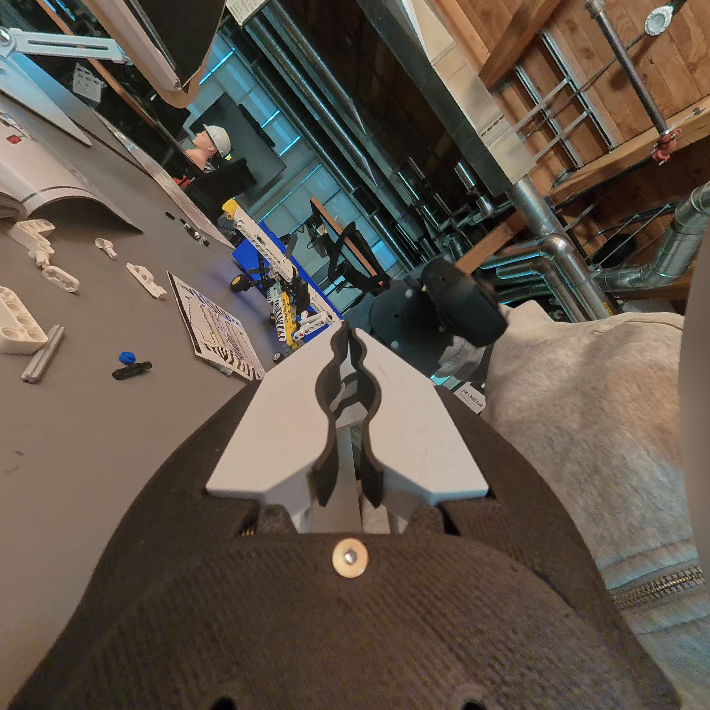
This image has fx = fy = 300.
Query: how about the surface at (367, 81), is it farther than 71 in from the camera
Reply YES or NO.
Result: YES
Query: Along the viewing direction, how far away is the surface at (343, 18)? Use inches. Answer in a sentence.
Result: The surface at (343, 18) lies at roughly 142.0 in from the camera.
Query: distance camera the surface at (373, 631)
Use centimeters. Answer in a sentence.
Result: The surface at (373, 631) is at a depth of 4.2 cm.
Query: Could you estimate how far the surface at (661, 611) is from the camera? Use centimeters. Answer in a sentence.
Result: Along the camera's viewing axis, the surface at (661, 611) is 17.2 cm out.
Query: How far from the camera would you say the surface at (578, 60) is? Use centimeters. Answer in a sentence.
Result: Measured from the camera, the surface at (578, 60) is 231.4 cm away.
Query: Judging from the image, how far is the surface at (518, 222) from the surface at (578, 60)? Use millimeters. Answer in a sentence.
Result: Measured in 3D, the distance from the surface at (518, 222) to the surface at (578, 60) is 1195 mm.
